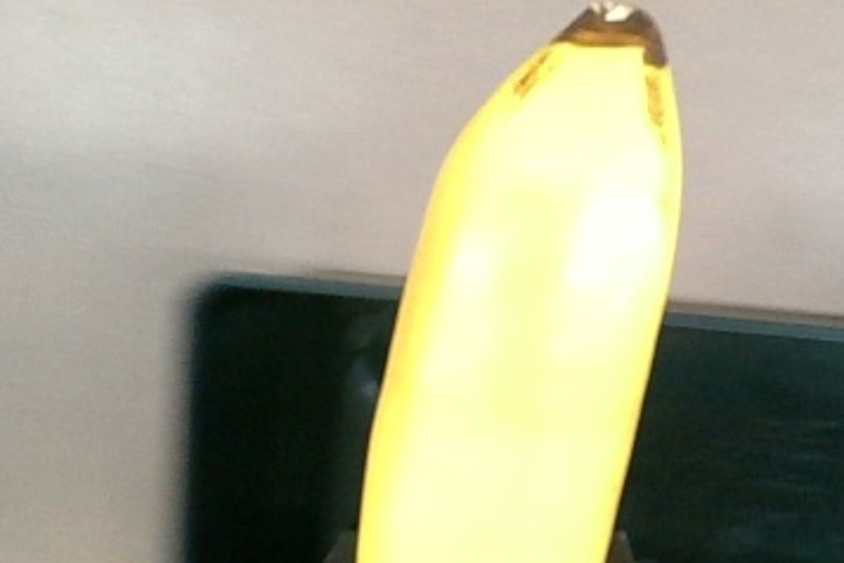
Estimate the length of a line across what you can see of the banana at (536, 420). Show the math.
True size ~ 3.6 cm
Edge pixels: (379, 393), (633, 438)
Size in the image = sqrt((633 - 379)**2 + (438 - 393)**2) = 258 px
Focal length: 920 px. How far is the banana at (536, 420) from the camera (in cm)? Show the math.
Depth = focal length * true size / size in the image = 920 * 3.6 / 258 = 12.8 cm
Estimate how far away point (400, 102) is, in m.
0.365
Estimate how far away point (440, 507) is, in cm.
12.4
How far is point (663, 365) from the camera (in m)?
0.372
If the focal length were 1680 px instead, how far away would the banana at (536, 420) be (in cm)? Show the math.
Depth = focal length * true size / size in the image = 1680 * 3.6 / 258 = 23.4 cm
